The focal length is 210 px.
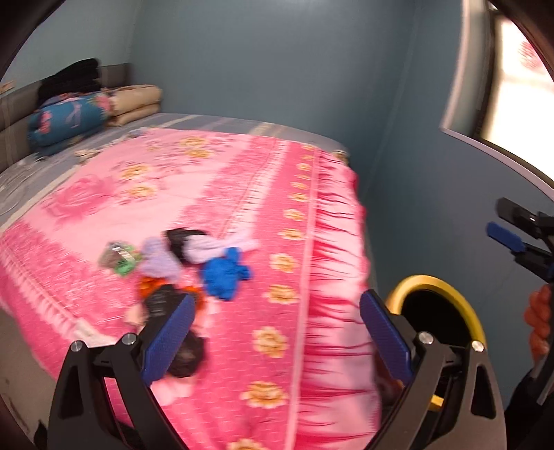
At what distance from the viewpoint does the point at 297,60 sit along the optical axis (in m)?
1.219

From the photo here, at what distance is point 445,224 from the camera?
1.960 feet

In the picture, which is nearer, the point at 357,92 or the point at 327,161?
the point at 327,161

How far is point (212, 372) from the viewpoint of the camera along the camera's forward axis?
0.735ft

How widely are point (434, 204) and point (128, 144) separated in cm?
139.7

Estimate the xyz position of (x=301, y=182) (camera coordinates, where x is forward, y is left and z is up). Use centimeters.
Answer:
(69.8, -8.2, 17.8)

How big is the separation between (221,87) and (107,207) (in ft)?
5.103

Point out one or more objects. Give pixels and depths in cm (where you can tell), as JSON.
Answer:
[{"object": "window", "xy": [519, 87]}, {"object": "pink floral bedspread", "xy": [242, 180], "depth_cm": 63.3}, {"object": "purple wad", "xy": [158, 258], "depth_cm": 30.7}, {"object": "blue wad", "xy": [223, 273], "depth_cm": 32.9}, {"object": "yellow-rimmed black bin", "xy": [461, 305]}, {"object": "green wrapper", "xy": [121, 258], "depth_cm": 31.1}]

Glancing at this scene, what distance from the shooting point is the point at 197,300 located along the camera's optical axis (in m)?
0.287

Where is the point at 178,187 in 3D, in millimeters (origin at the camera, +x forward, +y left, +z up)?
(568, 290, 141)

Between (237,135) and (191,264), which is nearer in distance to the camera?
(191,264)

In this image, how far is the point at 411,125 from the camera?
97.6 centimetres

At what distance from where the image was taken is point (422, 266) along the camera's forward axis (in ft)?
2.253

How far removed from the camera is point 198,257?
330mm

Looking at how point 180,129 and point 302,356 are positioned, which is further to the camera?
point 180,129

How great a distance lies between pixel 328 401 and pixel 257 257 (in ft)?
0.952

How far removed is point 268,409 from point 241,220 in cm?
39.6

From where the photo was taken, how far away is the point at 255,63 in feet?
4.215
